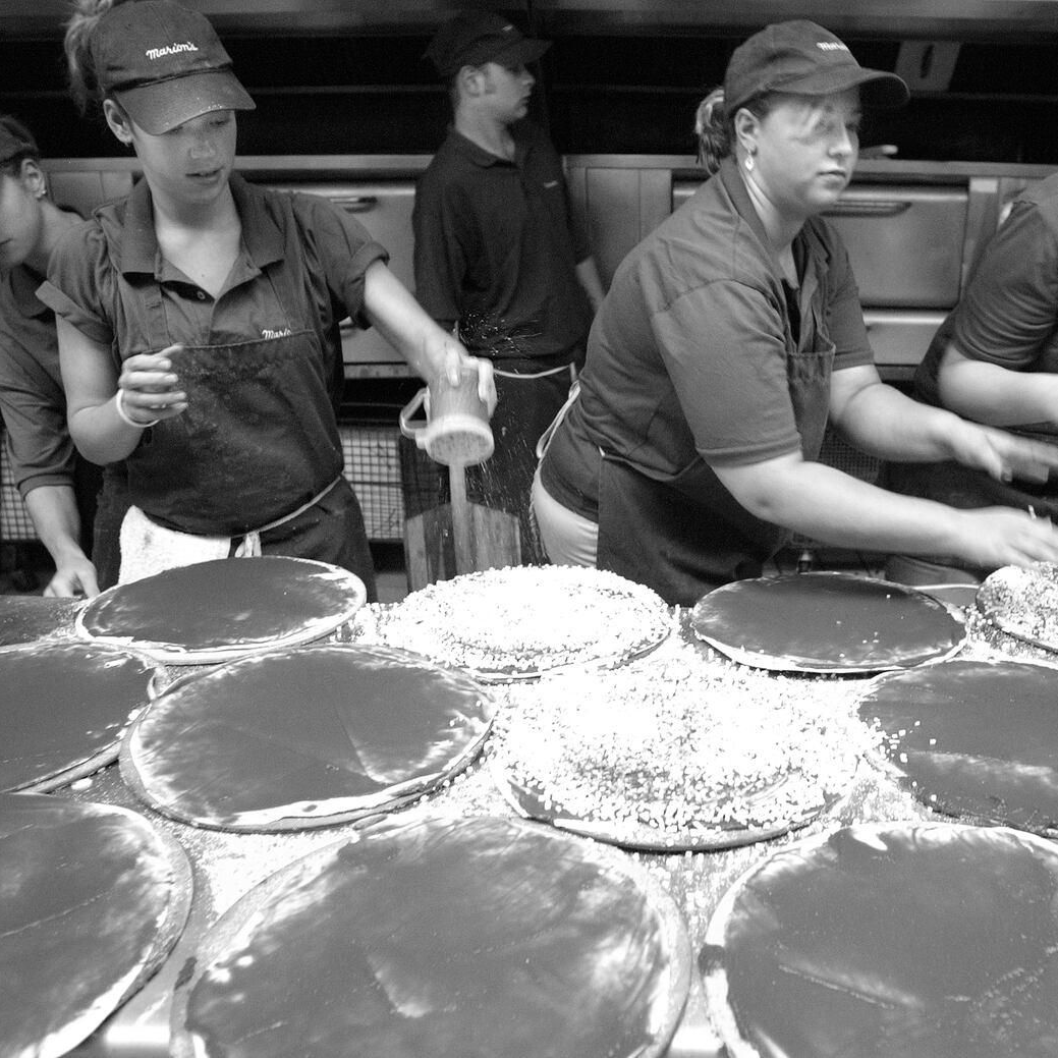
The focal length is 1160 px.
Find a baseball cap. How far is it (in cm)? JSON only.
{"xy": [803, 67], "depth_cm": 155.3}
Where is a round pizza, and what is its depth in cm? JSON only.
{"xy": [674, 756], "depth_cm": 130.7}
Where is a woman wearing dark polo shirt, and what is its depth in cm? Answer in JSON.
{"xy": [760, 364], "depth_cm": 159.5}
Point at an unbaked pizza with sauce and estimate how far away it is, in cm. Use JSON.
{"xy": [303, 739], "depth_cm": 136.2}
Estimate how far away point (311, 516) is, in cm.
208.7
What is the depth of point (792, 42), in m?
1.580
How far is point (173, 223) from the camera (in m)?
1.878
